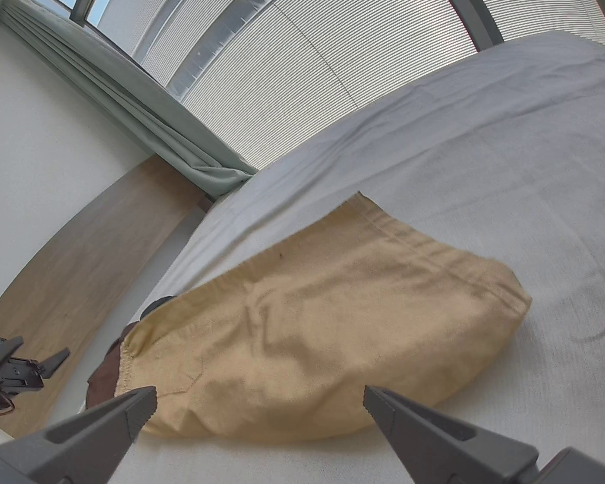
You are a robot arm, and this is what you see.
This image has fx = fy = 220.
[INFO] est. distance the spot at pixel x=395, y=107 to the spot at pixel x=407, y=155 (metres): 0.363
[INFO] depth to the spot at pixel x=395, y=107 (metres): 0.589
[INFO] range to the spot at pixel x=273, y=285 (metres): 0.269
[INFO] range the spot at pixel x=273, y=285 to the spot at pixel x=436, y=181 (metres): 0.237
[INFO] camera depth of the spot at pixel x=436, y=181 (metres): 0.258
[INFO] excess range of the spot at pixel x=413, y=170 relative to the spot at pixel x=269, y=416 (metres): 0.178
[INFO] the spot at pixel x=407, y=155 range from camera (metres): 0.342
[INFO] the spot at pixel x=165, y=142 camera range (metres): 1.009
